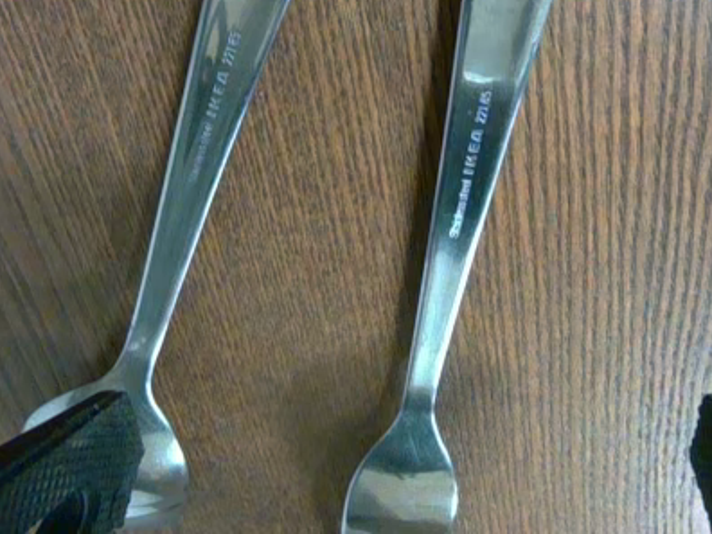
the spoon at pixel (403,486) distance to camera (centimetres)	15.1
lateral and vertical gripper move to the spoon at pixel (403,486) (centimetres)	left: 0.1 / down: 5.7
